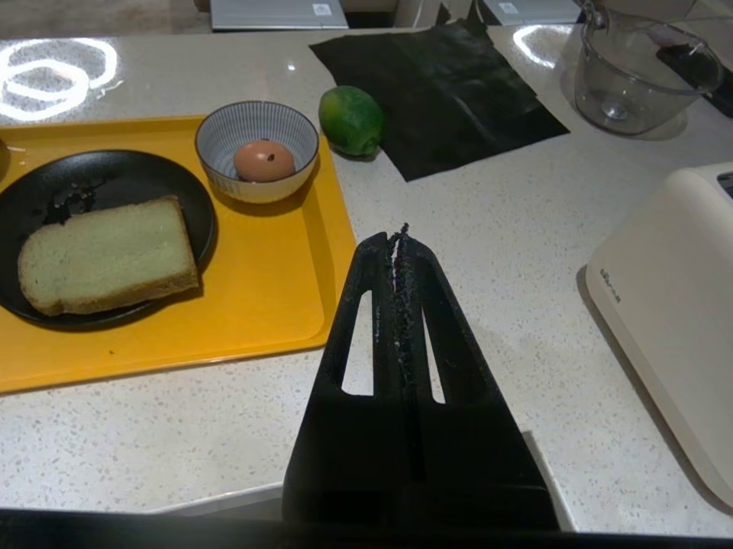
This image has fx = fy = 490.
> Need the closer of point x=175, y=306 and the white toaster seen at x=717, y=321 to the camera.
the white toaster seen at x=717, y=321
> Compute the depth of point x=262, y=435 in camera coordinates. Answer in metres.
~0.365m
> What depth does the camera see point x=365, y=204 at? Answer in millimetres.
~514mm
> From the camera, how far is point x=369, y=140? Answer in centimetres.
~52.3cm
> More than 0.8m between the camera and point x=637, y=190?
no
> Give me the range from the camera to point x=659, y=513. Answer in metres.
~0.376m
